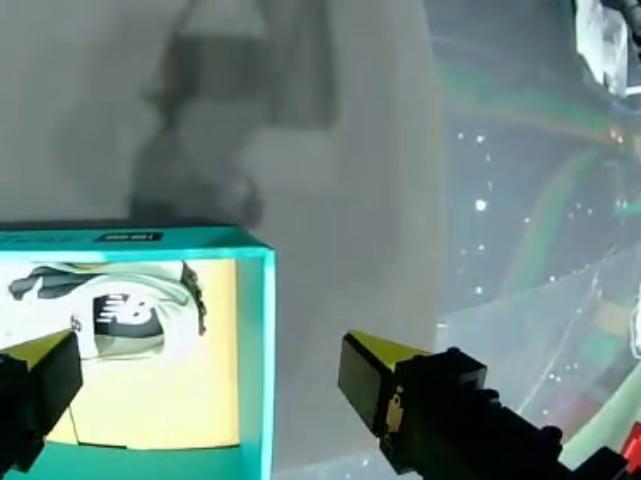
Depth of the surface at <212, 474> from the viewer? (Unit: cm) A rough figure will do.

35cm.

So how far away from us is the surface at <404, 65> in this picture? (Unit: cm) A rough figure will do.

43cm.

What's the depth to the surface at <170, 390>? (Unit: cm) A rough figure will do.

37cm.

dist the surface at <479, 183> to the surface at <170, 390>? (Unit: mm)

1452mm.

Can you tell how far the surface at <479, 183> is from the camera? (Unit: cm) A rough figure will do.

146cm.

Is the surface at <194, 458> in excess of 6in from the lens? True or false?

True.

